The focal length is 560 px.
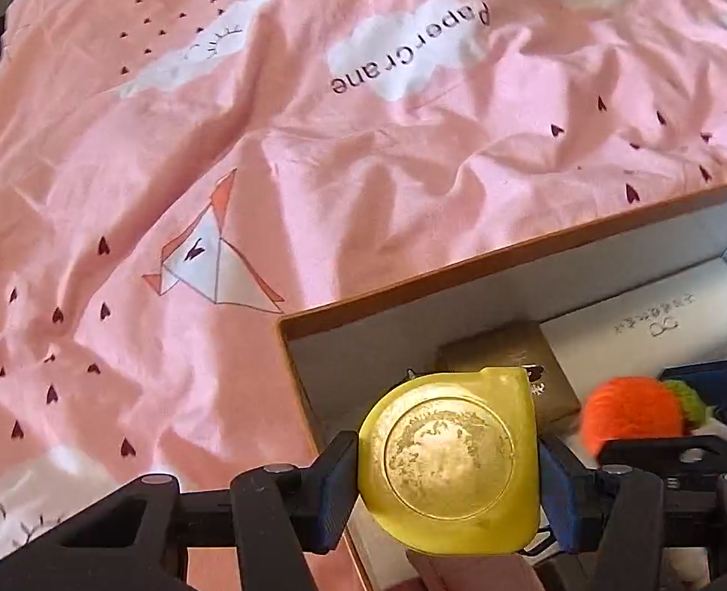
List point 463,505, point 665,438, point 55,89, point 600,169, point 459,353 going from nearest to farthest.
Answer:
1. point 463,505
2. point 665,438
3. point 459,353
4. point 600,169
5. point 55,89

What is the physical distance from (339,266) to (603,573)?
1.007ft

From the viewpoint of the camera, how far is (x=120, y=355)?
0.359 m

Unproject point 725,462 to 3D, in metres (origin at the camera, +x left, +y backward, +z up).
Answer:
(-0.103, -0.133, -0.049)

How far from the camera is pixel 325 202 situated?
0.393 metres

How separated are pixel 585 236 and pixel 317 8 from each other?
1.317ft

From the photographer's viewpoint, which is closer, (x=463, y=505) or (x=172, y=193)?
(x=463, y=505)

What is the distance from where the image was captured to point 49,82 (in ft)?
2.034

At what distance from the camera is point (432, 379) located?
5.85 inches

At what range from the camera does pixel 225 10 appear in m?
0.660

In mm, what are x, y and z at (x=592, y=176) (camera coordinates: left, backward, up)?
(-160, -367, 86)

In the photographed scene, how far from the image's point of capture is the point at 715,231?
293 mm

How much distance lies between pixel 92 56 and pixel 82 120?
19.1cm

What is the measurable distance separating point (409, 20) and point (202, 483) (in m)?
0.445

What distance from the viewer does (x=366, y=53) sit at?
50.7 cm

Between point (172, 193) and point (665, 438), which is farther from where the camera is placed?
point (172, 193)

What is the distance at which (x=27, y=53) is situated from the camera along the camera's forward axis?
63.7 cm

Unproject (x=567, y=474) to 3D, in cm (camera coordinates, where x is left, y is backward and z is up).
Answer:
(-4.2, -10.9, -3.8)

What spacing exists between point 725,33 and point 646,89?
232 millimetres

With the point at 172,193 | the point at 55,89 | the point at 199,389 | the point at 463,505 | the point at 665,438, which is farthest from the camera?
the point at 55,89

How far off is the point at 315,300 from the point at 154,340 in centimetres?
11.5

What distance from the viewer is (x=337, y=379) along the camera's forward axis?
10.85 inches

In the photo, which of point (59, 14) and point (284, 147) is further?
point (59, 14)
